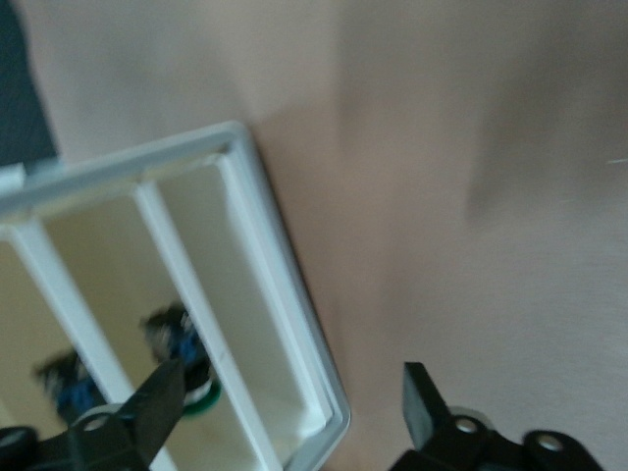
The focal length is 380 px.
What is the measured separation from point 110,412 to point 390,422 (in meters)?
0.25

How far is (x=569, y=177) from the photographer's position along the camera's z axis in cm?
16.8

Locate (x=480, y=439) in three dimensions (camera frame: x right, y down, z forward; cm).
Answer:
(4.4, 5.3, 10.1)

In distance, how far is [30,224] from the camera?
0.622 feet

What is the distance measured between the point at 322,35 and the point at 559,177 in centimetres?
15.0

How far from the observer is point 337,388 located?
1.115 ft

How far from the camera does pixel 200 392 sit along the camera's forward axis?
28.3 centimetres

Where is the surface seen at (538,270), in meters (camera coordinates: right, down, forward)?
(0.113, 0.016, 0.192)

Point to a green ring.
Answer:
(204, 400)

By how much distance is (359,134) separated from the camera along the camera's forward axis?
0.23 m

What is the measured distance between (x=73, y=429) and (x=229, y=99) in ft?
0.82

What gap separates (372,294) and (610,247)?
5.71 inches

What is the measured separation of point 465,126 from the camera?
18.9cm

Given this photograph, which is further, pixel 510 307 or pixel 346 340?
pixel 346 340

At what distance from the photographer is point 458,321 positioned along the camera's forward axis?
235 mm

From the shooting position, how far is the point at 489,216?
19.8 cm

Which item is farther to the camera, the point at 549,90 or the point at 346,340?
the point at 346,340

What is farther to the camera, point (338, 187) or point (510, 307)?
point (338, 187)
